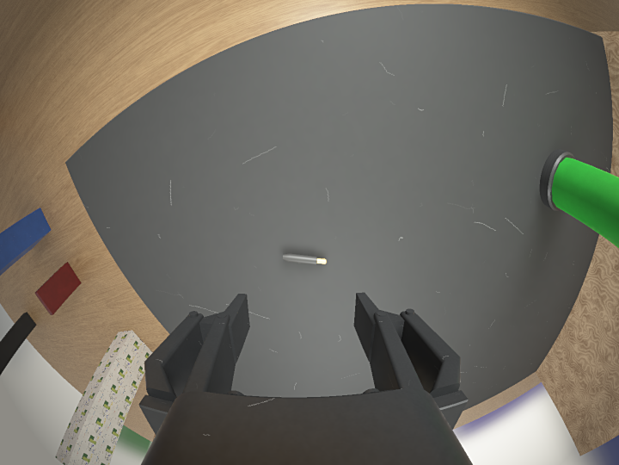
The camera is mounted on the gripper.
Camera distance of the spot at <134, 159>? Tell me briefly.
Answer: Roughly 21.6 cm from the viewpoint.
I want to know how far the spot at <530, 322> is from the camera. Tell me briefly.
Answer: Looks like 37.9 cm.
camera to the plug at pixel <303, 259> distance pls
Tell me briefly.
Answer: That's 26.7 cm.
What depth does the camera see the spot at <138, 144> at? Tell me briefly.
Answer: 20.9 cm from the camera.
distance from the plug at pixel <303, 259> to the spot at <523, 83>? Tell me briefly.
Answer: Somewhere around 34.4 cm.
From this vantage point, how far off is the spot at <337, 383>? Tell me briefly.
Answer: Depth: 40.5 cm.
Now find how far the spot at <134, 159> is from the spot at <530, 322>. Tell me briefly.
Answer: Around 75.8 cm, point to point.
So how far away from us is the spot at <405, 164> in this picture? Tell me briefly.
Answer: Around 23.1 cm.
